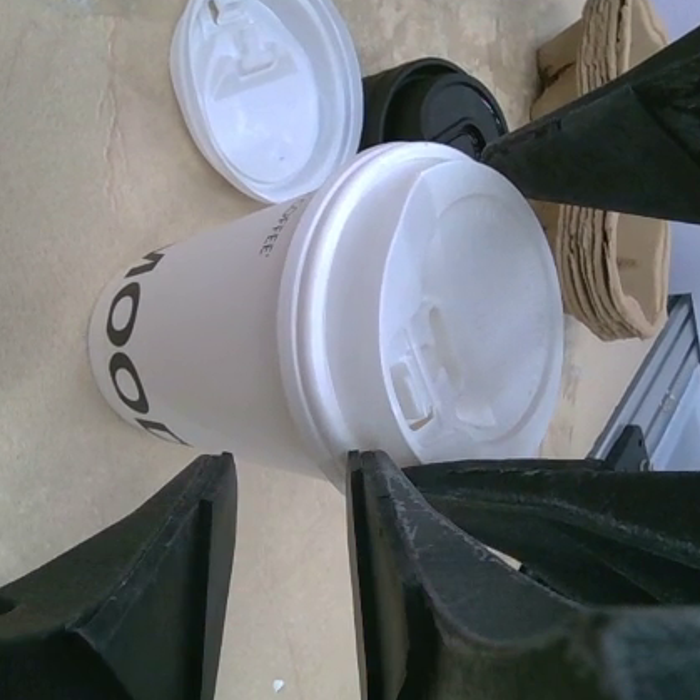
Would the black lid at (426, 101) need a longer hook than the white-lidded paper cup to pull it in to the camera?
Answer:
Yes.
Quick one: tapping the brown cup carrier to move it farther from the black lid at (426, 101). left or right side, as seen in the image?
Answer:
Left.
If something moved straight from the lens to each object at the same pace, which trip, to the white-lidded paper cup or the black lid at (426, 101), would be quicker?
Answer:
The white-lidded paper cup.
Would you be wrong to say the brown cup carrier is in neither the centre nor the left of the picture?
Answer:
No.
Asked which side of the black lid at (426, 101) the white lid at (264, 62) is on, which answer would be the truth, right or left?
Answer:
Left.
